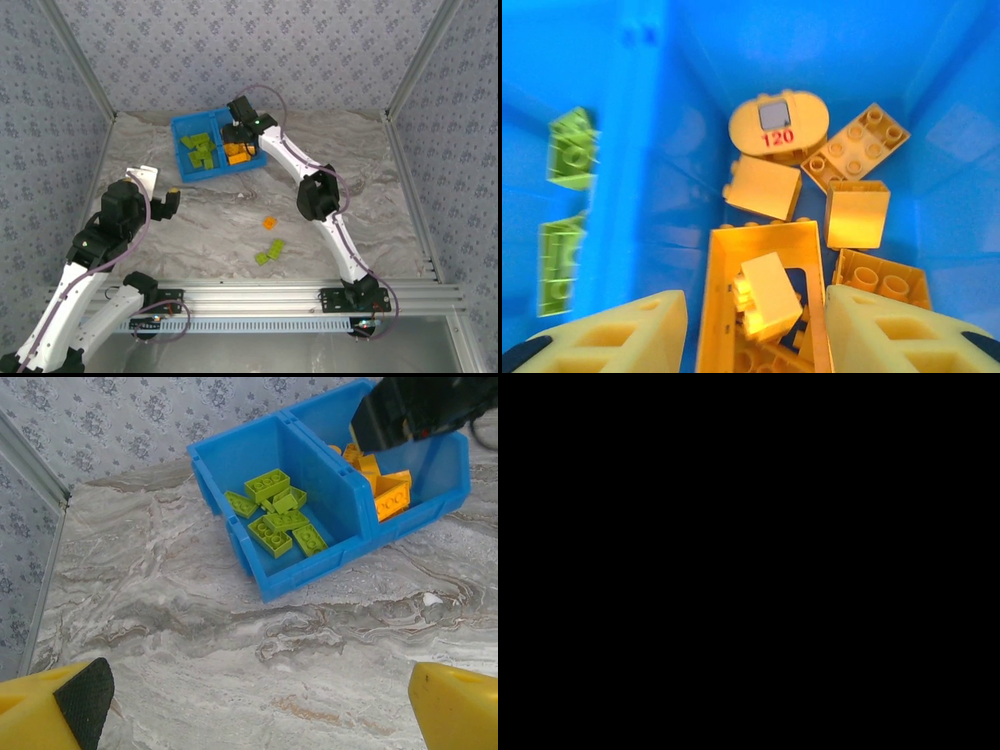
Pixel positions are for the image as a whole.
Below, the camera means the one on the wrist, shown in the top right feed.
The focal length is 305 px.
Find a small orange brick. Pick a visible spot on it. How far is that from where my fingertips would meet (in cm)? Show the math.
Where the fingertips would meet: at (755, 301), depth ≈ 9.3 cm
Small orange brick: at (770, 299), depth ≈ 14.6 cm
Forward = object depth − fingertip depth = 14.6 − 9.3 = 5.3 cm
Right of the fingertips ≈ 0.8 cm
Down from the fingertips ≈ 1.9 cm
Straight-line distance = √(forward² + right² + down²) = √(5.3² + 0.8² + 1.9²) = 5.7 cm
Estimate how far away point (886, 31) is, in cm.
15.3
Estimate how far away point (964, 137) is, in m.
0.134
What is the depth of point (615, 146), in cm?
12.0
